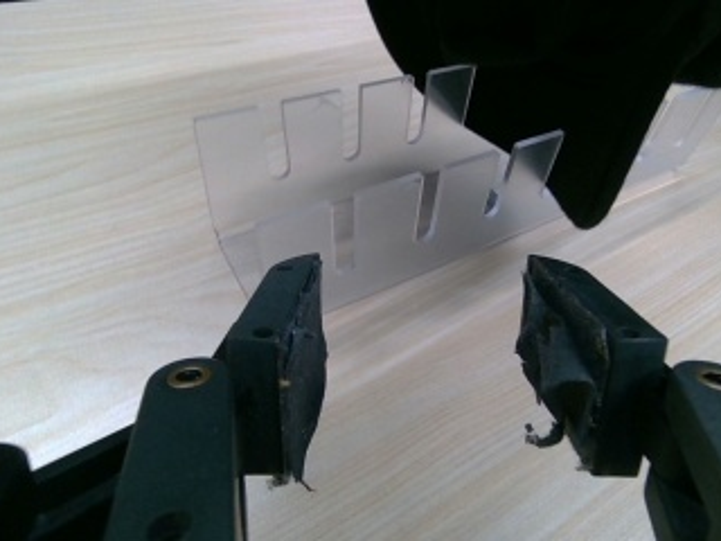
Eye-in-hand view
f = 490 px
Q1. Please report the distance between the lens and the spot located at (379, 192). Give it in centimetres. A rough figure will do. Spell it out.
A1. Seventeen centimetres.

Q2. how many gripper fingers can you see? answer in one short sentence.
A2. there are two gripper fingers.

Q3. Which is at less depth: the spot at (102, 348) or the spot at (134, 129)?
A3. The spot at (102, 348).

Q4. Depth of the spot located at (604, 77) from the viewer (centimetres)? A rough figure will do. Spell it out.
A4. Eighteen centimetres.

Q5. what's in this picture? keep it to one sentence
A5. a black gripper with worn finger pads is open in front of a clear, slotted plastic piece on a light wood-grain surface, with a large black shape behind it.

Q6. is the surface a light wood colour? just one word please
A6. yes

